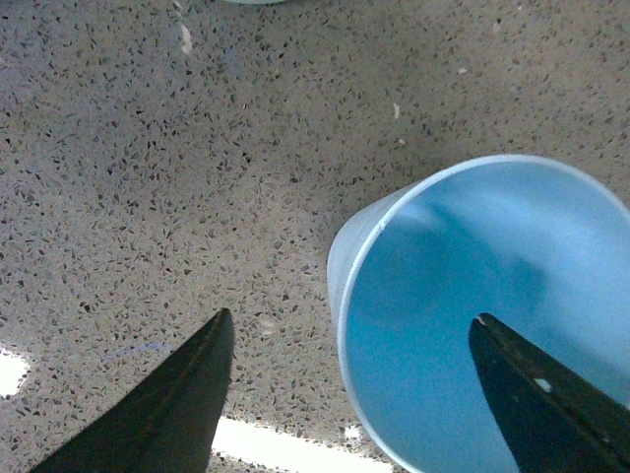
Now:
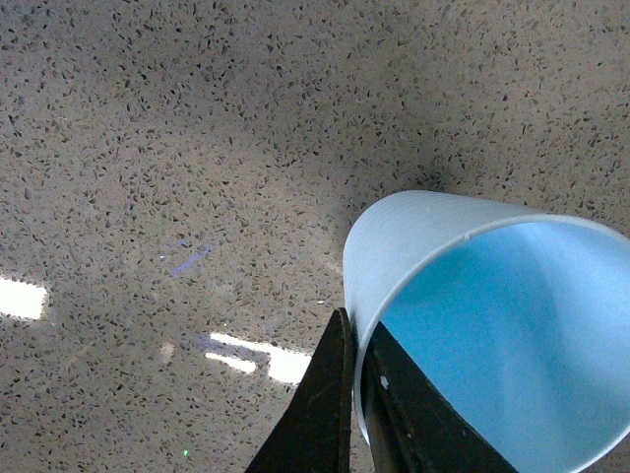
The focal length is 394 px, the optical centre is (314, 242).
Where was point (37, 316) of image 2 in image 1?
out of view
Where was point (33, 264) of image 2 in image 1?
out of view
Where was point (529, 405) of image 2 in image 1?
out of view
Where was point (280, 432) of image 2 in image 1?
on the gripper
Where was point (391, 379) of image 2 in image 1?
on the gripper
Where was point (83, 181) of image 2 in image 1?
out of view
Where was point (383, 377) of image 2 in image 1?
on the gripper
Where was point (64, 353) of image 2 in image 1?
out of view
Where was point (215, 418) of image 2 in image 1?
out of view
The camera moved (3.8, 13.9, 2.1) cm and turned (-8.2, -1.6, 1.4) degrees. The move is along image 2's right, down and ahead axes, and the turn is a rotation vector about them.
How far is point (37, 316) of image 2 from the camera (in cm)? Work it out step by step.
Match in image 1: out of view, so can't triangulate
Estimated depth ≈ 17.5 cm
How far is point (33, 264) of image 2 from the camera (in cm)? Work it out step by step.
Match in image 1: out of view, so can't triangulate
Estimated depth ≈ 17.0 cm
